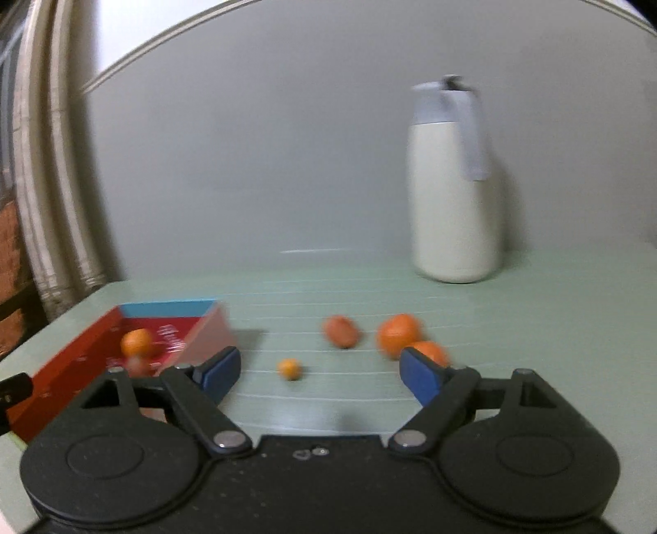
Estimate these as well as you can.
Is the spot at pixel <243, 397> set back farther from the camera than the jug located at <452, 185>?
Nope

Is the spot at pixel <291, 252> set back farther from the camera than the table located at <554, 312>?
Yep

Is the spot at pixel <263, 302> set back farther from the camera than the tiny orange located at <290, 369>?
Yep

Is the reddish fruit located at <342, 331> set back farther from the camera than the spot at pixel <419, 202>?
Nope

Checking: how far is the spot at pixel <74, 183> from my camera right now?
It's roughly 560 mm from the lens.

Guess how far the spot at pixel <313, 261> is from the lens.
I'd estimate 558 mm.

